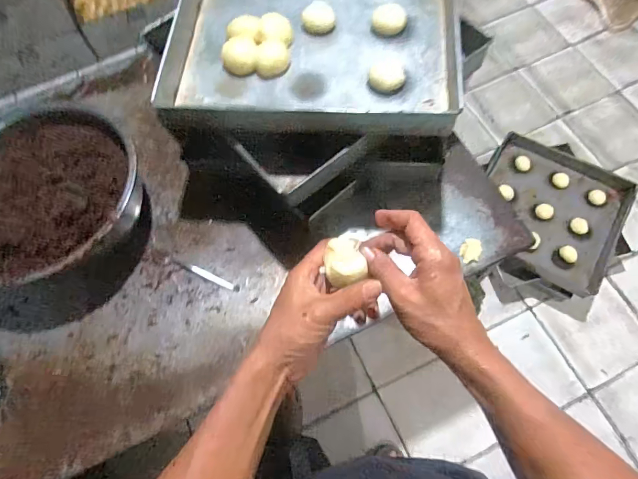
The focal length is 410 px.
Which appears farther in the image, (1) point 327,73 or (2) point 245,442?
(1) point 327,73

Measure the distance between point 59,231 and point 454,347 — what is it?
2.220 ft

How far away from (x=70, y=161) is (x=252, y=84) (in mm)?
356

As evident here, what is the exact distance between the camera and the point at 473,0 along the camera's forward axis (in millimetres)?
2039

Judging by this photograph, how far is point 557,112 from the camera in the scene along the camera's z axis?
5.444 feet

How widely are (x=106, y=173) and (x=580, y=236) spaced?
141.7 cm

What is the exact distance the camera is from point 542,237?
140.8 centimetres

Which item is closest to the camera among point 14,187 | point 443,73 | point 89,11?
point 443,73

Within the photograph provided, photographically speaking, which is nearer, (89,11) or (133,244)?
(133,244)

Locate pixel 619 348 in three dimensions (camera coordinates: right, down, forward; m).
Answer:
(0.957, 0.348, 1.298)

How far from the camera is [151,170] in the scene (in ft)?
2.75

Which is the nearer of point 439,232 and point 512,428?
point 512,428

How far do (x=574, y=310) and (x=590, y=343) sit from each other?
10.9cm

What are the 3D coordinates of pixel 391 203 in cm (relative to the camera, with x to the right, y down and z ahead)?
(13.2, -6.6, 74.7)

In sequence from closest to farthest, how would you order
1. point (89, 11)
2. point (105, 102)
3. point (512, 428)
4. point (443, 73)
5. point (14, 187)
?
point (512, 428) → point (443, 73) → point (14, 187) → point (105, 102) → point (89, 11)

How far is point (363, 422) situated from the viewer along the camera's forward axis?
4.255 feet

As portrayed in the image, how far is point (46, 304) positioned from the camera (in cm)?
69.9

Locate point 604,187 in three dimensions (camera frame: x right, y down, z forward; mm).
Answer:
(975, -178, 1390)

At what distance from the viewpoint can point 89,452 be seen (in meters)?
0.64

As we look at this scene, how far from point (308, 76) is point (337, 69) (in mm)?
50

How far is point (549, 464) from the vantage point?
0.32 metres

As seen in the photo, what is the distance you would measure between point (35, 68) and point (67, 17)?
10.30 inches

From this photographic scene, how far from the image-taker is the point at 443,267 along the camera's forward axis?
351 mm
